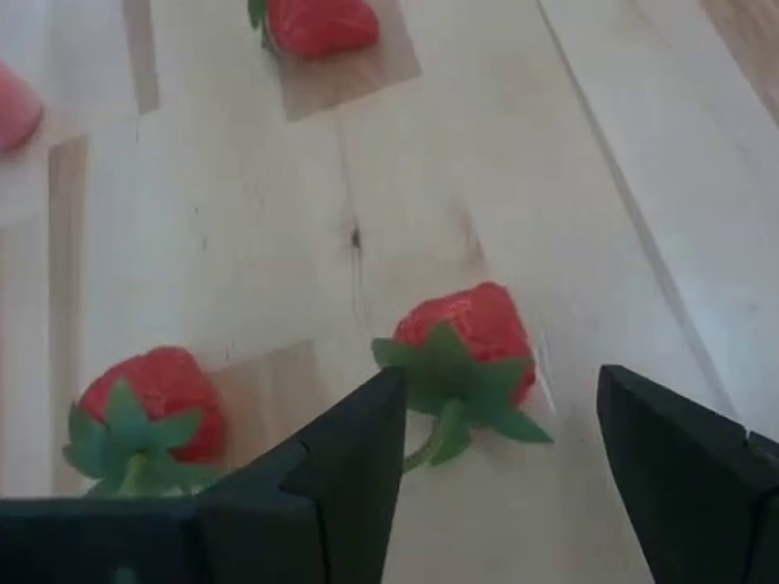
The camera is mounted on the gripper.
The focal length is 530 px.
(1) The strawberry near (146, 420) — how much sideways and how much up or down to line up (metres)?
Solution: left: 0.078 and down: 0.010
